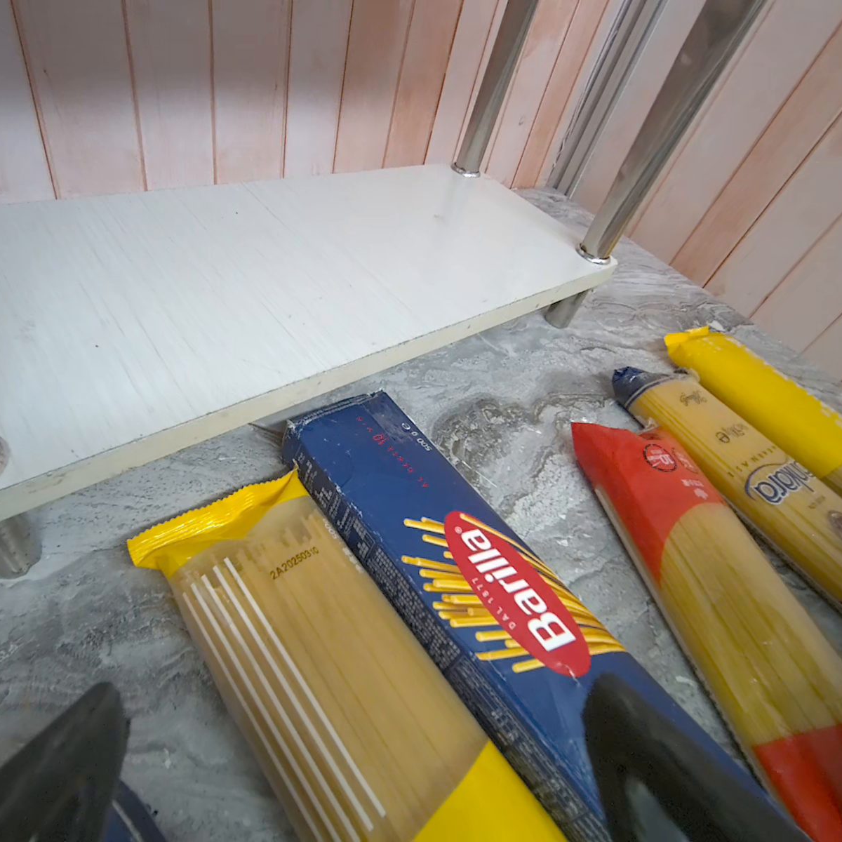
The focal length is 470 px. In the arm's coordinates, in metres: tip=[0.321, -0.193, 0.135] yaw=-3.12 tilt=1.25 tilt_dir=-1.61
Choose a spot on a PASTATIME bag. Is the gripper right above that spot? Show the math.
PASTATIME bag: at (334, 657)
Where the gripper would land: (299, 804)
Offset right in the image ≈ 0.010 m
Offset up in the image ≈ 0.045 m
Image right, in the arm's axes = (cos(yaw), sin(yaw)) = (cos(-3.12), sin(-3.12)) = (-1.000, -0.022)
Image up, in the arm's axes = (-sin(yaw), cos(yaw)) = (0.022, -1.000)
Move = offset right · image right + offset up · image up = 0.010 · (-1.000, -0.022) + 0.045 · (0.022, -1.000) = (-0.009, -0.045) m
Goal = tip + move = (0.321, -0.193) + (-0.009, -0.045) = (0.312, -0.238) m
Distance to move = √((-0.009)² + (-0.045)²) = 0.046 m
Lined up (within 0.02 m)? 0.046 ≥ 0.02, so no
